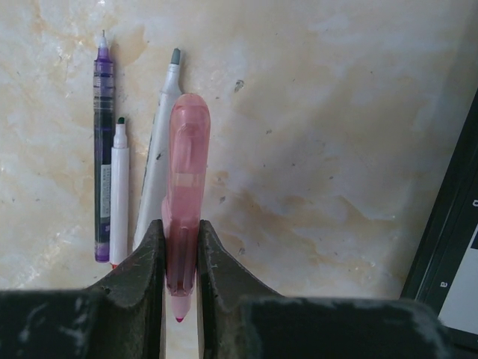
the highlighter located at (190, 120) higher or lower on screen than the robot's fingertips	higher
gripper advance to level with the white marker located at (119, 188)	2.7 cm
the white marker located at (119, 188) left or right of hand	left
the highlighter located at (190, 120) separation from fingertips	6.8 cm
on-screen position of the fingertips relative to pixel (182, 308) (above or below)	above
